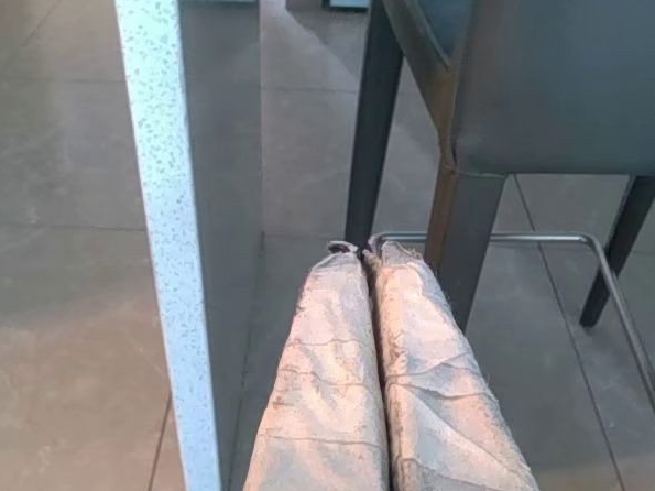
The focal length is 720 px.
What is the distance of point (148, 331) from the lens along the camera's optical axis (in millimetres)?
1094

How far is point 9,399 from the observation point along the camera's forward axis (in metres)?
0.96

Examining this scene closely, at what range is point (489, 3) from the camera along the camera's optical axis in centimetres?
42.1

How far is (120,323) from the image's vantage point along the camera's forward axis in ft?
3.61

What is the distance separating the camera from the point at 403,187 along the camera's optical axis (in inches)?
56.78

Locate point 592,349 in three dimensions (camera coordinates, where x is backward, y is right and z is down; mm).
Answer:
(-1106, 406, 161)

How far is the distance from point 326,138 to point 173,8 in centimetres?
112.1

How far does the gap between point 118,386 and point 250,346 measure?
20.1 centimetres

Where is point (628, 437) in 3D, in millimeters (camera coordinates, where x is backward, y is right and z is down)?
(-972, 409, 262)

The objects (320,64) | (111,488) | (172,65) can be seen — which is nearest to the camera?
(172,65)

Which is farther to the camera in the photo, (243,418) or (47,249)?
(47,249)

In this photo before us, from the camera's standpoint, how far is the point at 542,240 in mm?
1305

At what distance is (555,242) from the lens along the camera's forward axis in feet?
4.28

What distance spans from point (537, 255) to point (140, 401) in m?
0.72

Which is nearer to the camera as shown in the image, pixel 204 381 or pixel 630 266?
pixel 204 381

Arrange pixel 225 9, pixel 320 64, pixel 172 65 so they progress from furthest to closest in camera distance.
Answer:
1. pixel 320 64
2. pixel 225 9
3. pixel 172 65

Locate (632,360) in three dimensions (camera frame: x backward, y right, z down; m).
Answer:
(-1.087, 0.459, 0.175)

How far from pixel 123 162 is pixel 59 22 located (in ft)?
2.58

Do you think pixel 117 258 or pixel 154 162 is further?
pixel 117 258

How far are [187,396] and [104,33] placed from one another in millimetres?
1567

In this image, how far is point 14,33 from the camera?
197.6cm

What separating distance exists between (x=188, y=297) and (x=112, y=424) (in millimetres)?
423

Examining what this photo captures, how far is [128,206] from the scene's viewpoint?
4.456 feet
